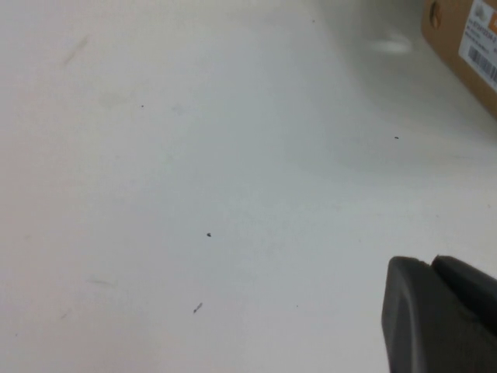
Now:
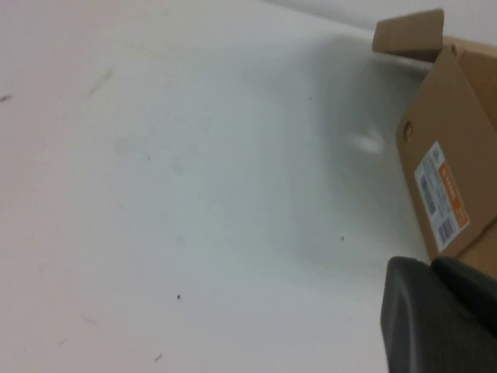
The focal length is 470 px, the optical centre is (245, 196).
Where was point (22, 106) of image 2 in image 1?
out of view
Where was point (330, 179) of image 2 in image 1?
[360, 86]
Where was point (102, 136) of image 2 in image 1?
[85, 96]
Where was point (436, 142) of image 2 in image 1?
[476, 0]
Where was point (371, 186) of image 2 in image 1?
[411, 83]
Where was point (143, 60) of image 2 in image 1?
[120, 24]
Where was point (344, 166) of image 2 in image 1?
[372, 72]
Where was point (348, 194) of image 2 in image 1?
[386, 96]
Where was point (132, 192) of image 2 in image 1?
[130, 140]
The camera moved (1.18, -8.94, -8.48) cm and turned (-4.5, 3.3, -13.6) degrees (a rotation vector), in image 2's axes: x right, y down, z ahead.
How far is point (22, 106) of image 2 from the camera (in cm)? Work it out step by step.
In image 1: out of view, so can't triangulate
Depth by eye ≈ 47.7 cm
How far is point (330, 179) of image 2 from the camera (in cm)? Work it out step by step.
In image 1: (360, 86)
Lens distortion: small
With the camera's turn undone = (360, 86) rotated by (4.5, -3.3, 13.6) degrees = (361, 76)
Parallax in y = 76 - 179 = -103 px
Pixels from centre = 76 - 196 = -120 px
Depth = (focal length × move down - pixels from centre × move ahead) / parallax = (470 × (-8.94) - (-120) × (-8.48)) / (-103) = (-4201.8 - 1017.6) / (-103) = -5219.4 / (-103) = 50.7 cm
